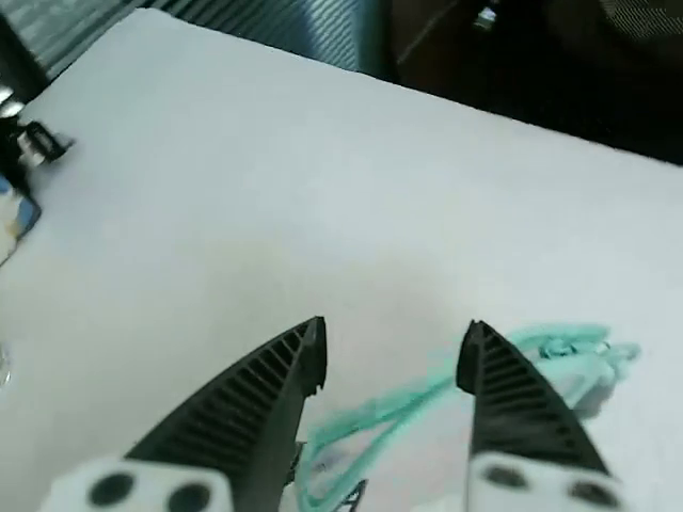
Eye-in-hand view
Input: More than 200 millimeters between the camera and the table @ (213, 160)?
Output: yep
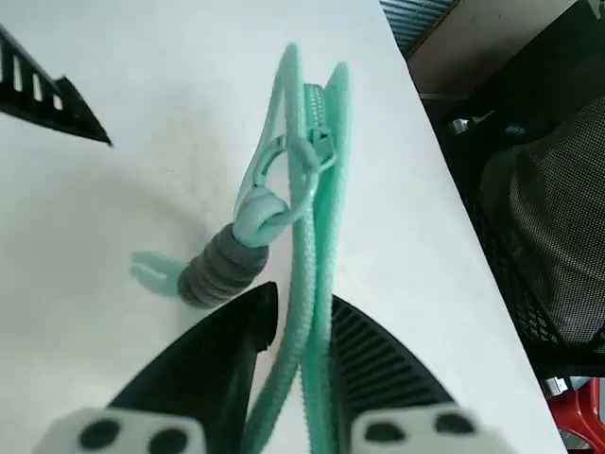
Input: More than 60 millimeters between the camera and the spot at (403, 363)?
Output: yep
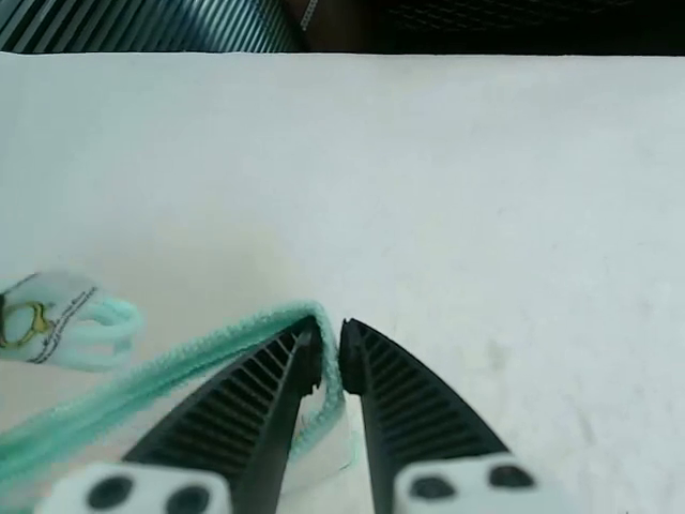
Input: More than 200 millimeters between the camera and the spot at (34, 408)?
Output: yep
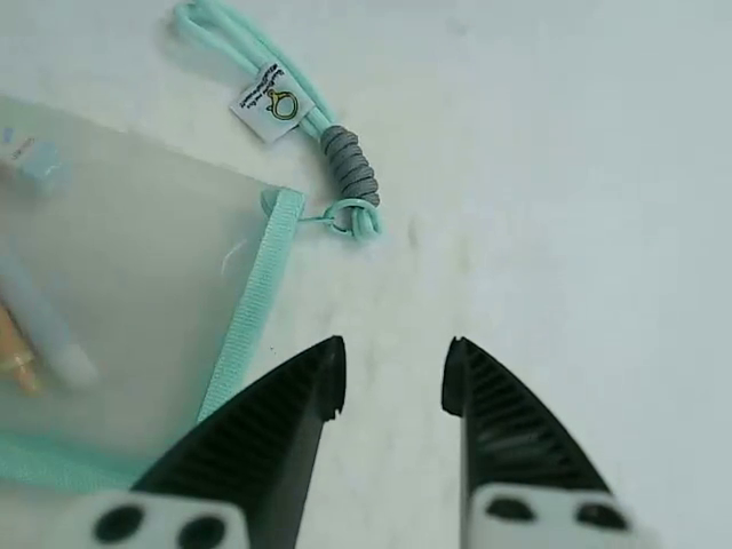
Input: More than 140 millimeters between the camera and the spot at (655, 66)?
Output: yep
